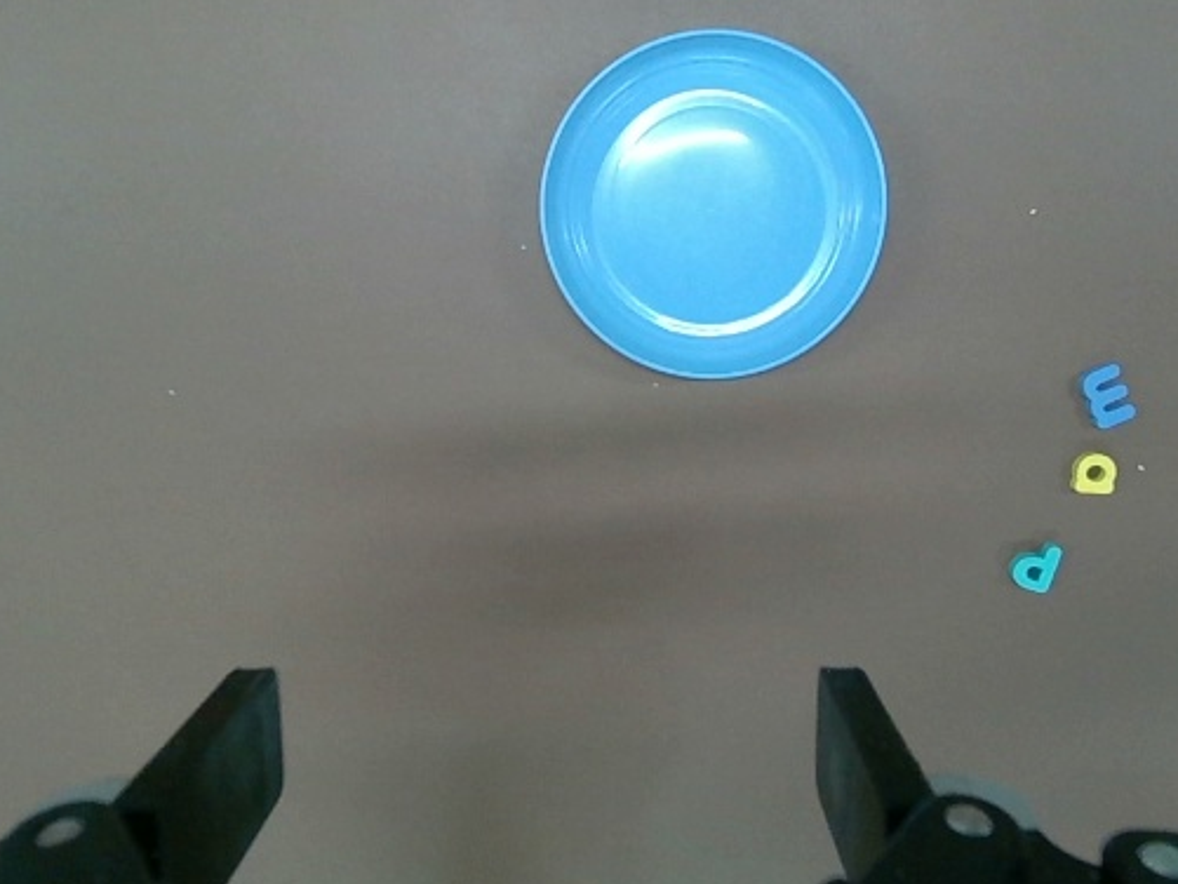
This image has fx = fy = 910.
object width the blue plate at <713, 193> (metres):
0.196
